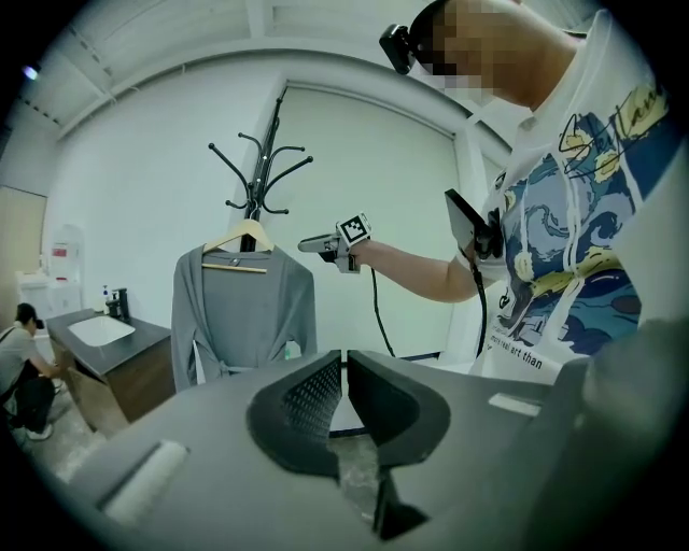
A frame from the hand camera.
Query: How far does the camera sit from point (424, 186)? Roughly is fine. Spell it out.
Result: one hundred four centimetres
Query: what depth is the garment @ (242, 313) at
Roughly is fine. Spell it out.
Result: forty-four centimetres
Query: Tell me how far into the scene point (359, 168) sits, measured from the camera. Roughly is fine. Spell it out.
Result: ninety-three centimetres
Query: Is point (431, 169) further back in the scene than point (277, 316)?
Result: yes
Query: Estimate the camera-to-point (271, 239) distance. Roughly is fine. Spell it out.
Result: eighty-five centimetres
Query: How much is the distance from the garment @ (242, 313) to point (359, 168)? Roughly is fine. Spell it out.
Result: one hundred two centimetres
